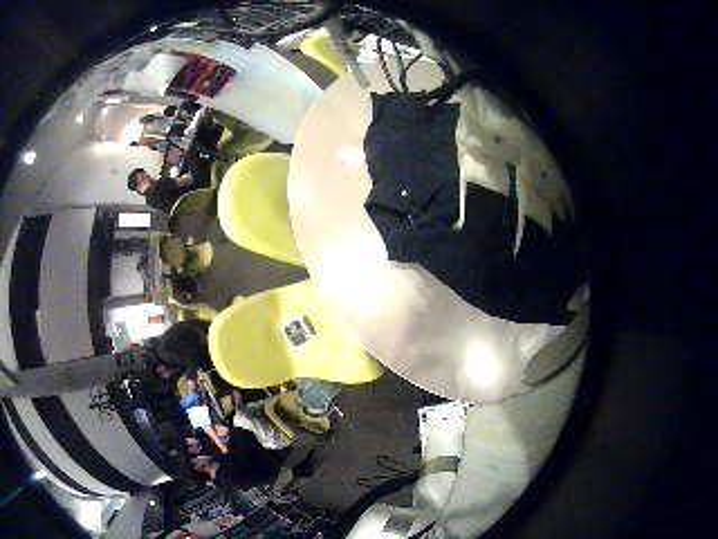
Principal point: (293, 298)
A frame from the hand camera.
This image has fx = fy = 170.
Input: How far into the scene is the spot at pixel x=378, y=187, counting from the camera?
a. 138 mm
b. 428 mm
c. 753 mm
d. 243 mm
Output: d. 243 mm
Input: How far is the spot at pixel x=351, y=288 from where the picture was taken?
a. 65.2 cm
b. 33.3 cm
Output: b. 33.3 cm
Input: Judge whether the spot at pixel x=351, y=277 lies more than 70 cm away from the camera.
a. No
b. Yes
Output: a. No
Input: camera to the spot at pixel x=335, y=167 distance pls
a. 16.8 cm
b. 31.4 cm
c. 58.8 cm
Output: b. 31.4 cm
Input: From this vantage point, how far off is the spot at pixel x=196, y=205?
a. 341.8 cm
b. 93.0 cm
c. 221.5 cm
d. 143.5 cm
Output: d. 143.5 cm
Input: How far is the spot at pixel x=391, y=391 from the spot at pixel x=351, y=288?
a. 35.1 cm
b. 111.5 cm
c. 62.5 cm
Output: b. 111.5 cm
